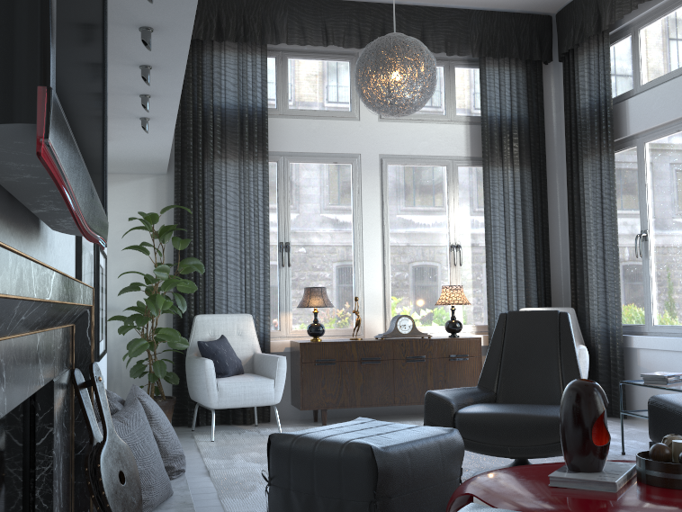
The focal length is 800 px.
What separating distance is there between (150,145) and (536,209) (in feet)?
10.7

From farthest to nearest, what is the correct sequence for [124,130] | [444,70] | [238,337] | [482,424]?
[444,70] → [238,337] → [124,130] → [482,424]

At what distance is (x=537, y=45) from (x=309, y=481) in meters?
4.91

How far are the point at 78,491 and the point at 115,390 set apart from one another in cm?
403

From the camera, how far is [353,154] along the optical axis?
642 cm

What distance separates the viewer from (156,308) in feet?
17.1

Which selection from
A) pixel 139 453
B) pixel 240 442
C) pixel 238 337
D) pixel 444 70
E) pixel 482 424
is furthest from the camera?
pixel 444 70

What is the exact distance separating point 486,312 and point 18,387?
5762 millimetres

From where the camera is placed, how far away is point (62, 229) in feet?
5.45

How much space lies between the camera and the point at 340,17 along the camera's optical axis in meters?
6.28

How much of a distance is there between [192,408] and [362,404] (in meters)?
1.23

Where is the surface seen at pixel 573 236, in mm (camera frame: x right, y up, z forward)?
(1883, 161, 6492)

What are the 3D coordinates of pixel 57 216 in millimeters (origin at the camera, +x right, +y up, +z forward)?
(-511, 71, 1426)

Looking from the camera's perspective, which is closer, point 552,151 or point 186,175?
point 186,175

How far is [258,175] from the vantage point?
6.12m

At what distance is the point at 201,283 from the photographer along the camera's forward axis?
5.90 metres

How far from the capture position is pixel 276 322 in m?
6.19

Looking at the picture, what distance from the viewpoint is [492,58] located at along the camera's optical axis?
21.7ft

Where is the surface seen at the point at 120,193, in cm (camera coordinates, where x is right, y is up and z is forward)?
(-166, 47, 595)

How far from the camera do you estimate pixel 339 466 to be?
9.32 feet

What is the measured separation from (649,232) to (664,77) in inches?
42.9

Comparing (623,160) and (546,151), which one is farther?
(546,151)

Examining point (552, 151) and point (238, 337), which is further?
point (552, 151)
